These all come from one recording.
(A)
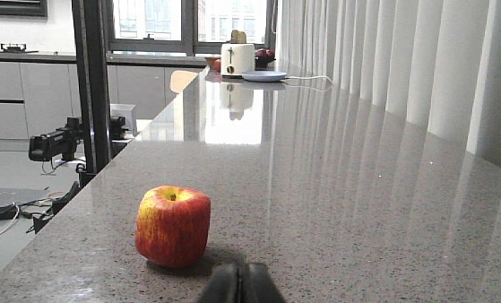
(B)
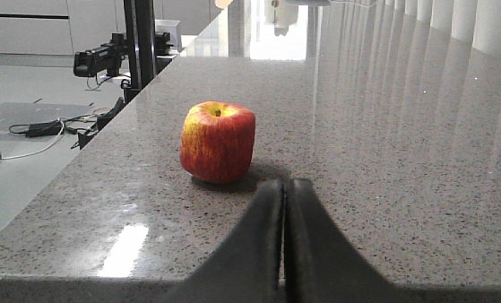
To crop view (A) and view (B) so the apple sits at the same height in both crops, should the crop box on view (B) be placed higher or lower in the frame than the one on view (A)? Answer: higher
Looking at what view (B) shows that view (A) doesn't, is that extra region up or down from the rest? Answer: down
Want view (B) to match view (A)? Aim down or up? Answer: up
